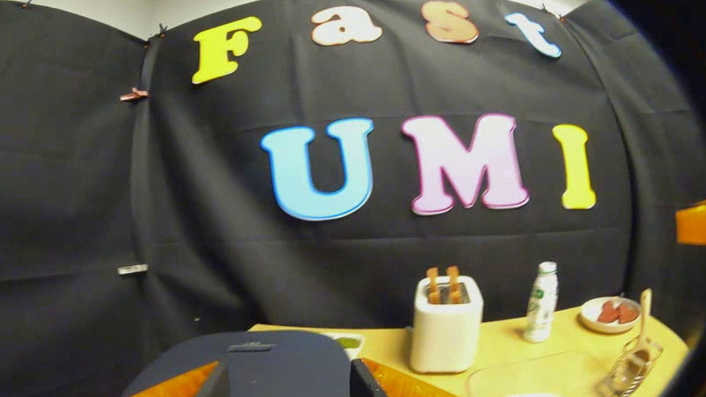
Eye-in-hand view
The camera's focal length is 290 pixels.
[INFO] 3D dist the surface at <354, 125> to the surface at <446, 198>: 34.5cm
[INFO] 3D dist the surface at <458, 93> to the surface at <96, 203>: 119.5cm
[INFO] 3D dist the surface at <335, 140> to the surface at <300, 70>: 29.4cm
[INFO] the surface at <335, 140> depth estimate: 82.1cm
